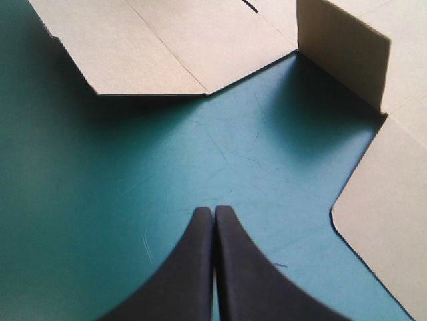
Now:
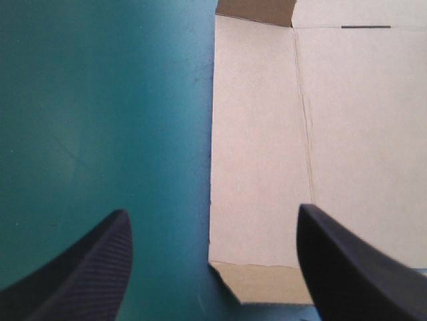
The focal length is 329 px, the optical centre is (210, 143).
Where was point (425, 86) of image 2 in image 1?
[406, 24]
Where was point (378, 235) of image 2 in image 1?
[365, 168]
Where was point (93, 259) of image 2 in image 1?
on the gripper
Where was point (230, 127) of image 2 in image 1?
[192, 57]
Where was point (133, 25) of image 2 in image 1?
out of view
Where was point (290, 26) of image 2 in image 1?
out of view
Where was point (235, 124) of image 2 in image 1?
[199, 54]
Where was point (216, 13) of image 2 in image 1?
out of view
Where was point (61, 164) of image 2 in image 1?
out of view
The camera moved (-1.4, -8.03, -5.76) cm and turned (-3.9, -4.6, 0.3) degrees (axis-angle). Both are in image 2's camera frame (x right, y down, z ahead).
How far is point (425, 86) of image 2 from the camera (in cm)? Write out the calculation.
Same point in image 1: (406, 24)
Lens distortion: small
Without the rotation = (406, 24) rotated by (3.9, 4.6, -0.3) degrees = (449, -11)
Shift in y = -11 - 86 = -97 px
Pixels from centre = -11 - 143 = -154 px
Depth = (focal length × move down - pixels from centre × move ahead) / shift = (329 × (-8.03) - (-154) × (-5.76)) / (-97) = (-2641.87 - 887.04) / (-97) = -3528.91 / (-97) = 36.4 cm
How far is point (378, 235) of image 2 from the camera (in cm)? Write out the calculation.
Same point in image 1: (365, 168)
Lens distortion: small
Without the rotation = (365, 168) rotated by (3.9, 4.6, -0.3) degrees = (398, 145)
Shift in y = 145 - 235 = -90 px
Pixels from centre = 145 - 143 = 2 px
Depth = (focal length × move down - pixels from centre × move ahead) / shift = (329 × (-8.03) - 2 × (-5.76)) / (-90) = (-2641.87 - (-11.52)) / (-90) = -2630.35 / (-90) = 29.2 cm
